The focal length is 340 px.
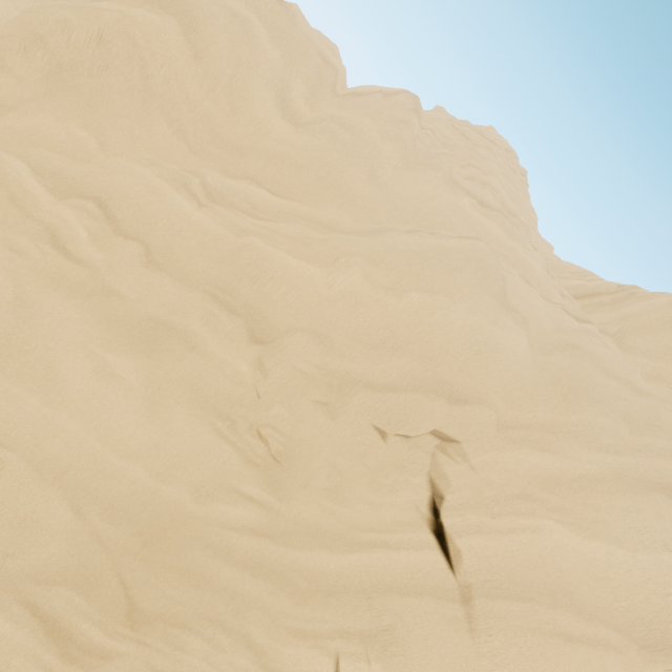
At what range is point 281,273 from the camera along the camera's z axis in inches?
280

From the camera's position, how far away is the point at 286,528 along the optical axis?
734cm

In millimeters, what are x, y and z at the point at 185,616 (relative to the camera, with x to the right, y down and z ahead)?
(-2901, 5407, 6469)

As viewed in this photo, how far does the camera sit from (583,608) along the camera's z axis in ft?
18.1

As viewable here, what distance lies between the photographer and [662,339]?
881 centimetres

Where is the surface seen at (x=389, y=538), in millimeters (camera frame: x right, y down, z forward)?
(1144, 4359, 7246)

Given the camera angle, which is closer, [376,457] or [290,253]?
[290,253]

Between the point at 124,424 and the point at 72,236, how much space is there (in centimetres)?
371

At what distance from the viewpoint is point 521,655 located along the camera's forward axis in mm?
5379

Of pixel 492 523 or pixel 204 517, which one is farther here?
pixel 204 517

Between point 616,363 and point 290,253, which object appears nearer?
point 290,253

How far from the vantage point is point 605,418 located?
22.5 feet

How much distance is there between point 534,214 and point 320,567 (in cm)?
2199

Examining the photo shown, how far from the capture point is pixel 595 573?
19.3ft

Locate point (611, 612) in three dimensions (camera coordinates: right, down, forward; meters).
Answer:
(4.65, 4.66, 5.66)

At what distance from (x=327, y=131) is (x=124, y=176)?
480 cm

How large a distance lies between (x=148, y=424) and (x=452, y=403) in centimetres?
601

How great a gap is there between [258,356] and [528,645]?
6835mm

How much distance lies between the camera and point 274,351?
23.2 feet

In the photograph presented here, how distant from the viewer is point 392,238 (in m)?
7.46

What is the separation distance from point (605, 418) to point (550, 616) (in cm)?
377
